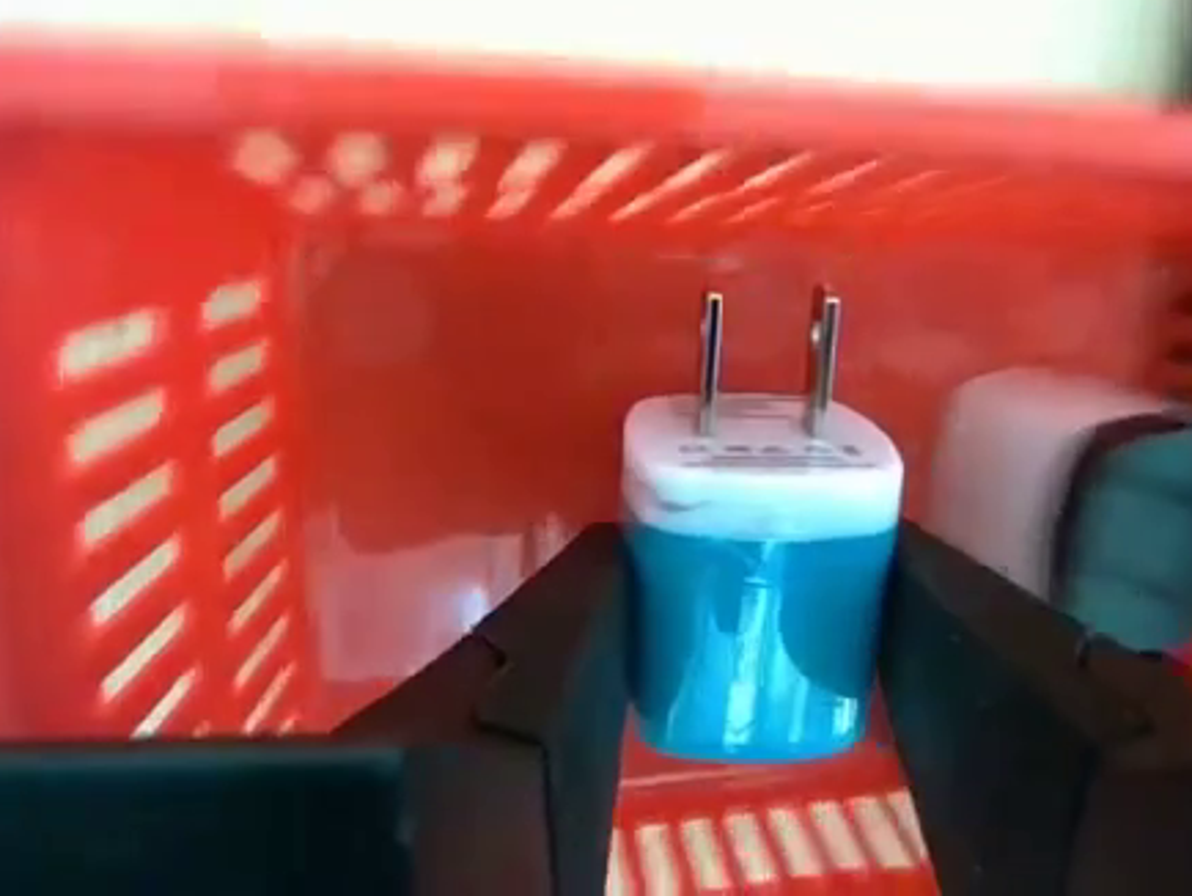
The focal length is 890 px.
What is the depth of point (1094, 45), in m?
0.124
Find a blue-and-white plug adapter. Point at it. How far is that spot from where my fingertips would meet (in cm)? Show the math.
Where the fingertips would meet: pixel (748, 559), depth ≈ 10.9 cm
Blue-and-white plug adapter: pixel (762, 471), depth ≈ 9.0 cm
Forward = object depth - fingertip depth = 9.0 - 10.9 = -1.9 cm
Right of the fingertips ≈ 0.0 cm
Down from the fingertips ≈ -1.2 cm
Total distance = √(forward² + right² + down²) = √((-1.9)² + 0.0² + (-1.2)²) = 2.2 cm
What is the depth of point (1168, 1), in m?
0.125
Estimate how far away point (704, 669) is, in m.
0.094
